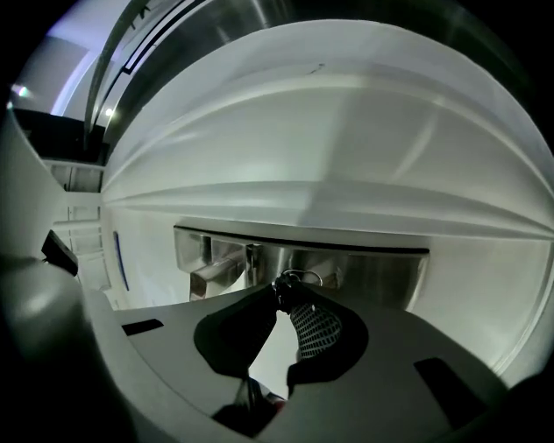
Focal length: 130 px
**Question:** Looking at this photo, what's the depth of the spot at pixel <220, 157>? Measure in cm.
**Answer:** Roughly 9.7 cm

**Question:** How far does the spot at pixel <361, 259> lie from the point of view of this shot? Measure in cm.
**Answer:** Roughly 9.5 cm

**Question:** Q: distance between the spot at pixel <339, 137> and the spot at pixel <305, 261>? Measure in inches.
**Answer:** Roughly 3.8 in

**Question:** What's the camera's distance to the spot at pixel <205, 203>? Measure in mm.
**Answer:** Roughly 118 mm

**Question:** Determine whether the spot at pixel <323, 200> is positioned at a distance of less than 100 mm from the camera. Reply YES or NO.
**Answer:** YES

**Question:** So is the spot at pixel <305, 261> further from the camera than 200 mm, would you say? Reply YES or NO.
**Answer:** NO

